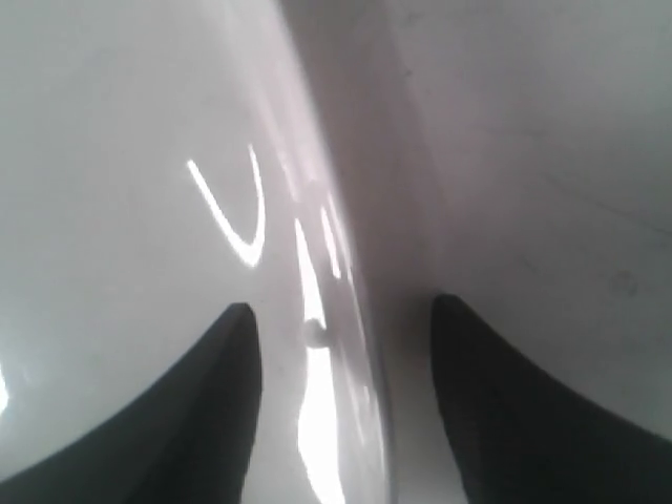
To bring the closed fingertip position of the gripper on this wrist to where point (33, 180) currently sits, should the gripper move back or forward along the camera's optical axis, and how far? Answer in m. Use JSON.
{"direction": "forward", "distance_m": 0.031}

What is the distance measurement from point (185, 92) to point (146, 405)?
3.13 inches

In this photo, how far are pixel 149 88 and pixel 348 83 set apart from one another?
54 mm

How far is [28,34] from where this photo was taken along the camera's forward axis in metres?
0.14

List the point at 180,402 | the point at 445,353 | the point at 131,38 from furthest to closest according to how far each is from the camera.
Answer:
the point at 131,38 > the point at 445,353 > the point at 180,402

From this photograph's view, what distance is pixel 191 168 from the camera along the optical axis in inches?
5.33

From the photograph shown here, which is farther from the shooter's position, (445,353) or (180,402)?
(445,353)

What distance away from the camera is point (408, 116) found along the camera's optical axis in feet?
0.37

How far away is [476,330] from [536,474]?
3.7 centimetres

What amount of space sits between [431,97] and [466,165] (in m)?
0.02

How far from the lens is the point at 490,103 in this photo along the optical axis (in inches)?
4.23

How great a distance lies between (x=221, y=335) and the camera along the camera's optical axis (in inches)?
4.31

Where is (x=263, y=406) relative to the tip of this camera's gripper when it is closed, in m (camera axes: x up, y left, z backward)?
(-0.013, 0.021, -0.019)

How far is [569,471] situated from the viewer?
6.5cm

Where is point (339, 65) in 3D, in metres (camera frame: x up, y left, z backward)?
(0.037, -0.001, -0.117)

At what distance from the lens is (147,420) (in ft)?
0.27

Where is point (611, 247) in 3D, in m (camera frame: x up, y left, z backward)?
(-0.003, -0.055, -0.105)

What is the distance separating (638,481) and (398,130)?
0.255 feet

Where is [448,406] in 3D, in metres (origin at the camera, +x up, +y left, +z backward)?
(-0.035, -0.022, -0.103)

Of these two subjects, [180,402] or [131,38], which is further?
[131,38]

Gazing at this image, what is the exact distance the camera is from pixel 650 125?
0.10m

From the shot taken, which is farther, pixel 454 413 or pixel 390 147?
pixel 390 147

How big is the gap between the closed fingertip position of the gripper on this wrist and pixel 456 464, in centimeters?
3.4

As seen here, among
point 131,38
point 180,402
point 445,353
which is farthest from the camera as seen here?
point 131,38

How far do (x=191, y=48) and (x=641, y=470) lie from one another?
0.12 metres

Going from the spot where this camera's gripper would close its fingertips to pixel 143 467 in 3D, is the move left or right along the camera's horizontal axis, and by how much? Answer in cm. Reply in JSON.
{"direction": "left", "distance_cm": 2.6}

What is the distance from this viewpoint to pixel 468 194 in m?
0.11
